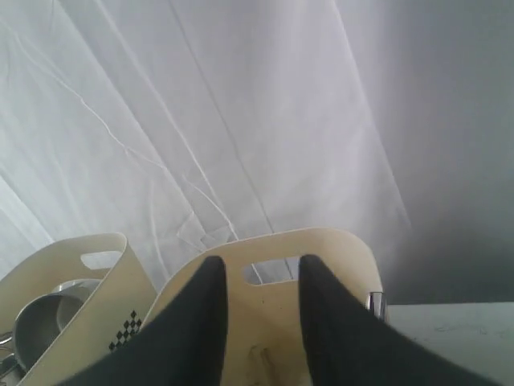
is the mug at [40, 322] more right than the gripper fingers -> No
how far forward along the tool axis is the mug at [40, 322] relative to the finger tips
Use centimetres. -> Something like 25.5 cm.
